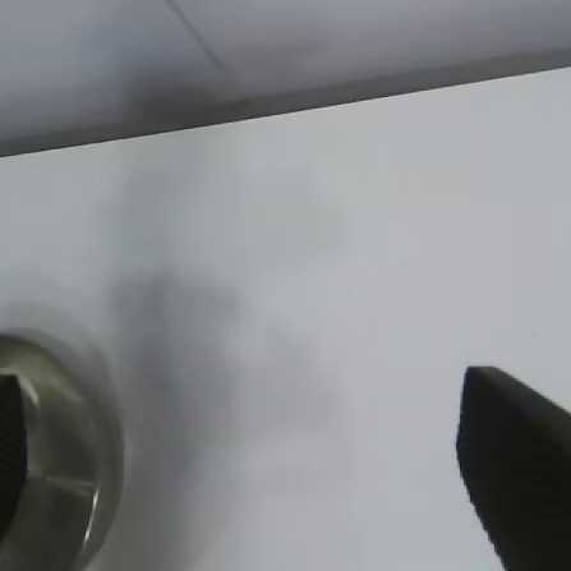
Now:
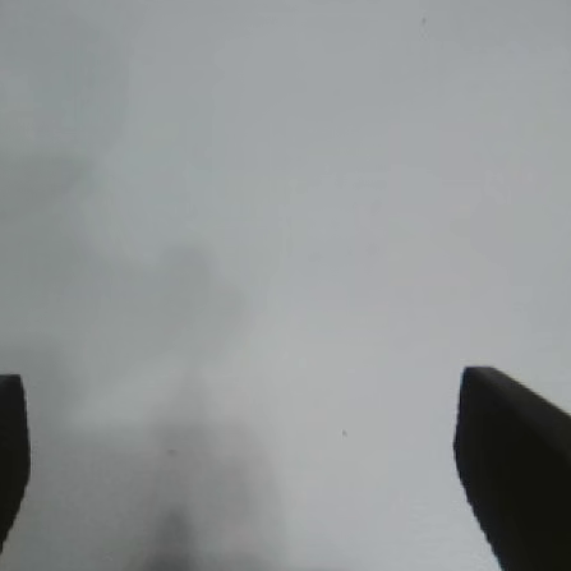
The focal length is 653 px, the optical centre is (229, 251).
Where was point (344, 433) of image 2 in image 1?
out of view
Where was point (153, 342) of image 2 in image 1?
out of view
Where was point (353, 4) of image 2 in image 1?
hidden
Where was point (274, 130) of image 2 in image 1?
out of view
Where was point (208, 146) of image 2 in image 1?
out of view
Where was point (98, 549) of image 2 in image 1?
out of view
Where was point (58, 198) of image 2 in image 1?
out of view
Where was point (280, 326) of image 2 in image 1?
out of view
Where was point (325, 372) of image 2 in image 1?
out of view
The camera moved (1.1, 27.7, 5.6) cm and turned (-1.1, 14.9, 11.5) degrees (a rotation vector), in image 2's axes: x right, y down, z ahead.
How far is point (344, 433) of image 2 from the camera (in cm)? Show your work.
In image 1: out of view, so can't triangulate
Estimated depth ≈ 31.3 cm
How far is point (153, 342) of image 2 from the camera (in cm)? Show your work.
In image 1: out of view, so can't triangulate
Estimated depth ≈ 33.9 cm
